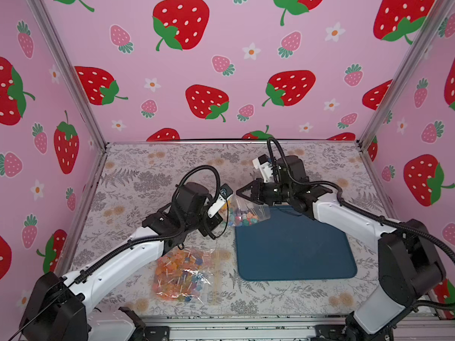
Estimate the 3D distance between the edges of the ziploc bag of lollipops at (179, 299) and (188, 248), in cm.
15.5
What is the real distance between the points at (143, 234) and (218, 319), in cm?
44.3
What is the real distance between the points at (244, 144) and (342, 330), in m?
0.776
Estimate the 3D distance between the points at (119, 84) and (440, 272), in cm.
108.2
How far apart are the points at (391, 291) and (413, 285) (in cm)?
4.1
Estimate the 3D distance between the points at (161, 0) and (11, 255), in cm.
83.8
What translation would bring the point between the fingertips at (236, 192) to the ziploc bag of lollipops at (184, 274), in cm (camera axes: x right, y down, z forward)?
-16.3, 25.7, 0.5
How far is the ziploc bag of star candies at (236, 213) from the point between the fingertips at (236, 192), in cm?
11.0
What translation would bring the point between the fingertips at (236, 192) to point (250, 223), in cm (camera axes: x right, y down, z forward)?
4.7, 10.5, 4.7
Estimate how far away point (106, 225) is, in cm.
98.9
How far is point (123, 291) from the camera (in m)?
0.846
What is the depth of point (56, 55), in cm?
91.0
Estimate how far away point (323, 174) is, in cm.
113.7
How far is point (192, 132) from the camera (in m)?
1.257
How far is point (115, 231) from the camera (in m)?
0.971
